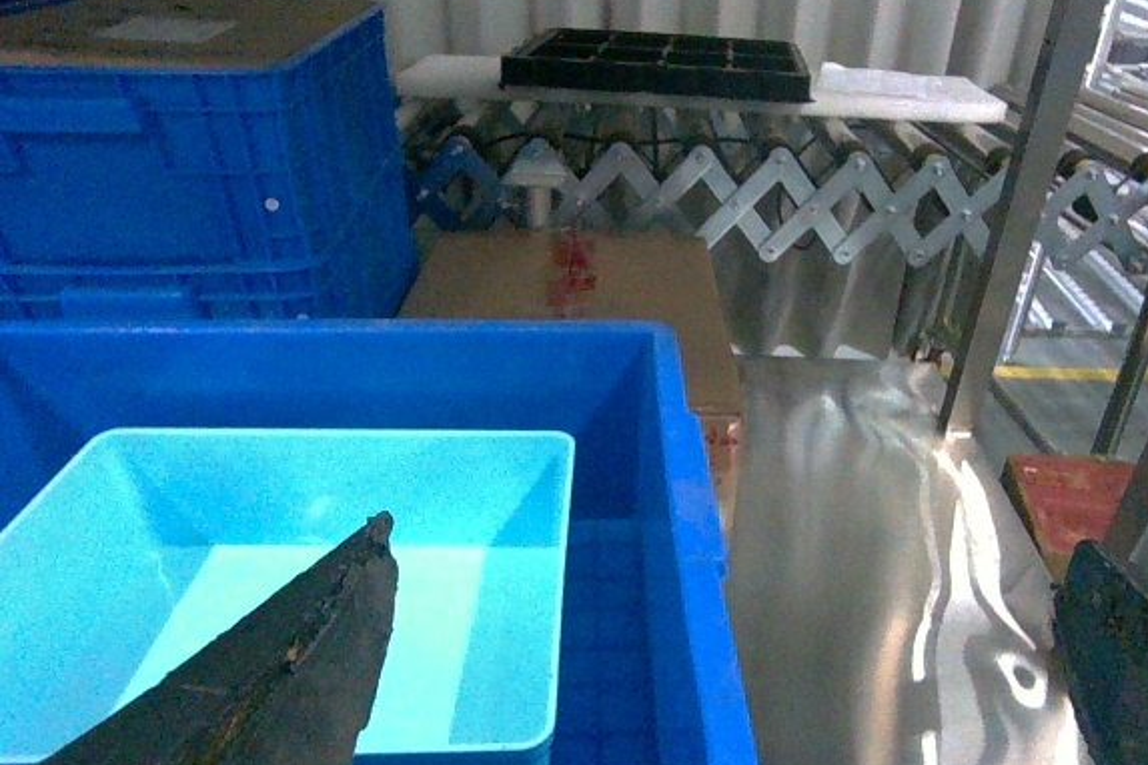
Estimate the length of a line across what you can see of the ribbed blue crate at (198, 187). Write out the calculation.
Real span ≈ 15.4 cm
Edges: (180, 70), (210, 262)
Span in pixels = √((210 − 180)² + (262 − 70)²) = 194 px
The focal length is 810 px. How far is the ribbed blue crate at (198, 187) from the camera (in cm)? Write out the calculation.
Depth = focal length × real span ÷ span in pixels = 810 × 15.4 ÷ 194 = 64.3 cm
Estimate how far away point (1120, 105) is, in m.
1.430
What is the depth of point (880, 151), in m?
1.160
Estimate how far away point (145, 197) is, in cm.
64.6
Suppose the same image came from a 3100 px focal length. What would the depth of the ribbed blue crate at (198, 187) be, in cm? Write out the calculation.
Depth = focal length × real span ÷ span in pixels = 3100 × 15.4 ÷ 194 = 246.1 cm
